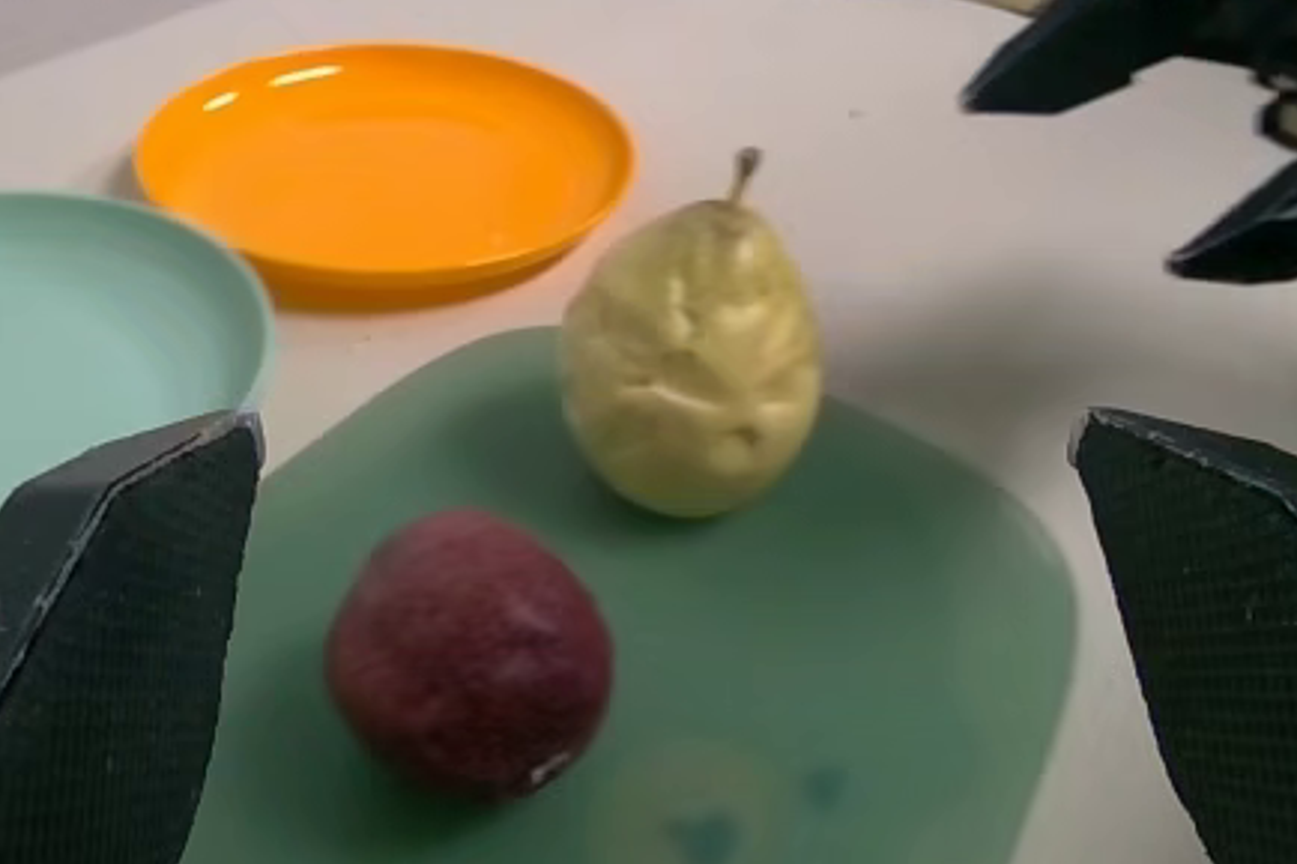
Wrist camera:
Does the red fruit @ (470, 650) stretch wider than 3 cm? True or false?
true

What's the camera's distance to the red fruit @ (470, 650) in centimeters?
22.1 cm

